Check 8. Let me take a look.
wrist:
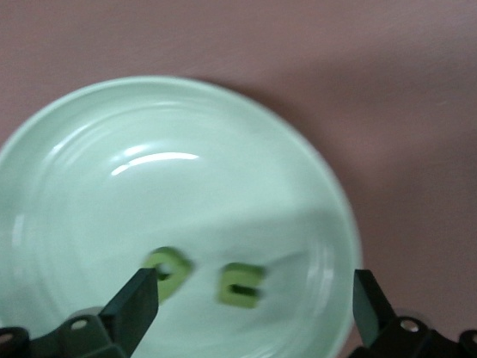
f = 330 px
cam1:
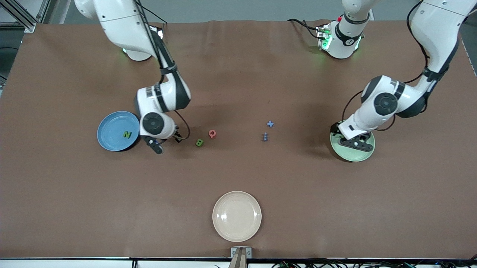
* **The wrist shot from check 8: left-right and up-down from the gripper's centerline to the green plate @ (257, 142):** 0.1 cm to the right, 7.1 cm up
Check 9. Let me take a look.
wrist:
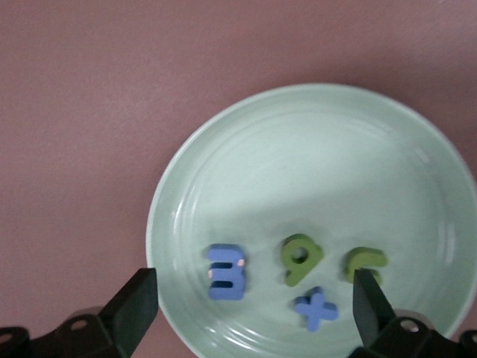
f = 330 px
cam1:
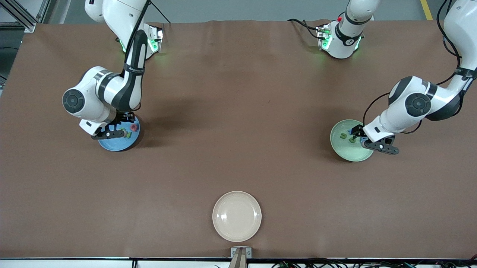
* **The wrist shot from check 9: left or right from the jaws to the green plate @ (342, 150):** right
